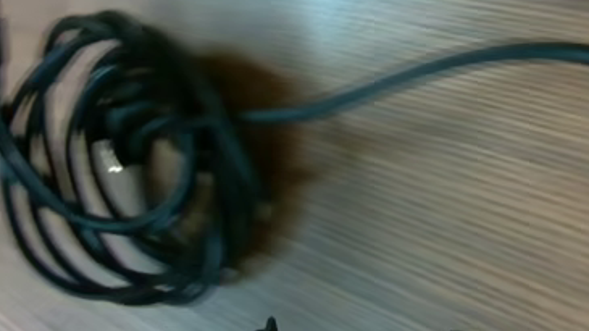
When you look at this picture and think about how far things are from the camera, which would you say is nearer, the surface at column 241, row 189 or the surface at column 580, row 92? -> The surface at column 580, row 92
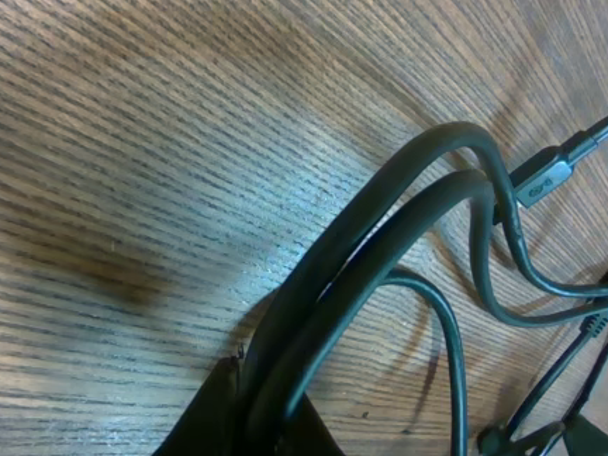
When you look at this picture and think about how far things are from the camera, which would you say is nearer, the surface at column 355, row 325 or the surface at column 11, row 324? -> The surface at column 11, row 324
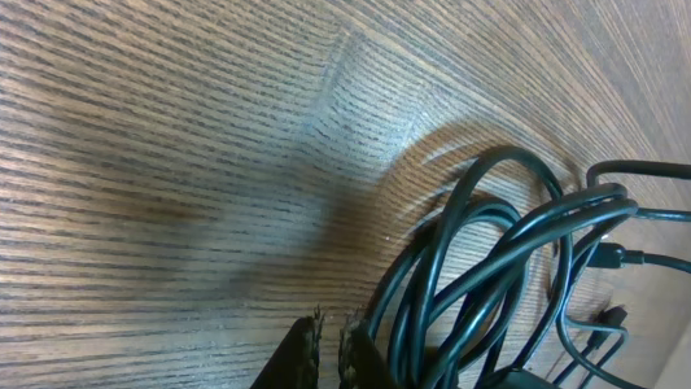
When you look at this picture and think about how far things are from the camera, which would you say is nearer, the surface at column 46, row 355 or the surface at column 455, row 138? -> The surface at column 46, row 355
